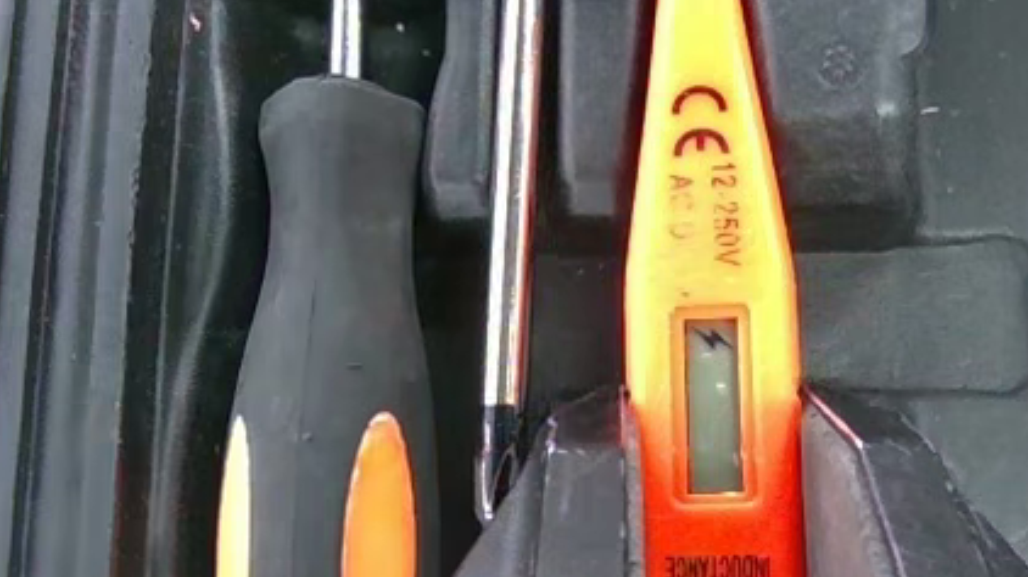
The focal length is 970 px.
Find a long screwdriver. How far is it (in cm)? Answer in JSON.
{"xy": [710, 269], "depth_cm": 9.4}
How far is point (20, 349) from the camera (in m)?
0.10
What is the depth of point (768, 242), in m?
0.10
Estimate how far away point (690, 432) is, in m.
0.09
